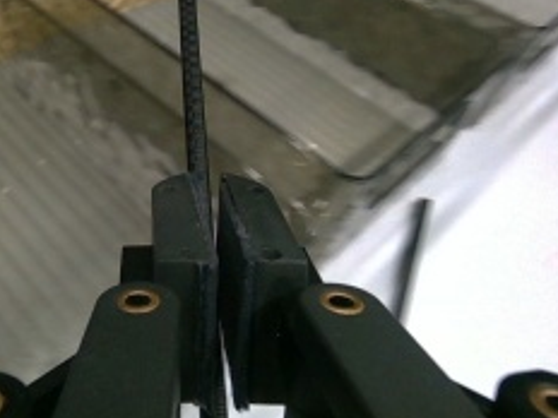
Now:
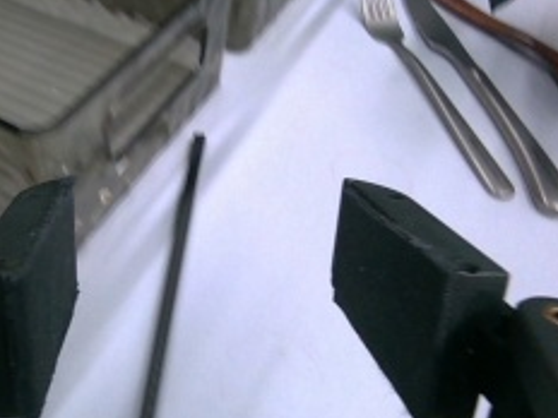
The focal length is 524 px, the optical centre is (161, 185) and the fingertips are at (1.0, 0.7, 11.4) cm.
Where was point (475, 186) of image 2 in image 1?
out of view
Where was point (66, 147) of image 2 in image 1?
[359, 195]
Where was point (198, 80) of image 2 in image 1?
[438, 151]
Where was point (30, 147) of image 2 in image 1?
[339, 189]
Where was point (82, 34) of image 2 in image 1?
[317, 75]
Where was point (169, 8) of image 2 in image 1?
[433, 85]
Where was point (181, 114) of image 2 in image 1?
[412, 177]
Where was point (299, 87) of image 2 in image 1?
[521, 175]
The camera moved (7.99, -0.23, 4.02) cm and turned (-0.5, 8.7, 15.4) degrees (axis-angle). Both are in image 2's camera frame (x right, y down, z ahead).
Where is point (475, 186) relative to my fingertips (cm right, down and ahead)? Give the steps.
Match in image 1: out of view, so can't triangulate
Depth: about 26.1 cm
Right of the camera: about 15.8 cm
Down from the camera: about 0.0 cm
Offset = (right, down, depth) - fingertips = (15.8, 0.0, 26.1) - (1.0, 0.7, 11.4) = (14.8, -0.7, 14.7) cm
Between the fingers? no
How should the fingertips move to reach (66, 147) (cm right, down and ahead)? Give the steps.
Match in image 1: (359, 195)
Lens distortion: small
With the camera's turn undone = (359, 195) rotated by (0.5, -8.7, -15.4) degrees = (269, 150)
Parallax in x = 269 - 66 = 203 px
Pixels from centre = 269 - 161 = 108 px
Depth = (focal length * move right - pixels from centre * move ahead) / parallax = (524 * 7.99 - 108 * 4.02) / 203 = (4186.76 - 434.16) / 203 = 3752.6 / 203 = 18.5 cm
Right of the camera = (x - centre x) * depth / focal length = (66 - 161) * 18.5 / 524 = -3.4 cm
Down from the camera = (y - centre y) * depth / focal length = (147 - 185) * 18.5 / 524 = -1.3 cm
Offset = (right, down, depth) - fingertips = (-3.4, -1.3, 18.5) - (1.0, 0.7, 11.4) = (-4.4, -2.0, 7.1) cm
Between the fingers? no
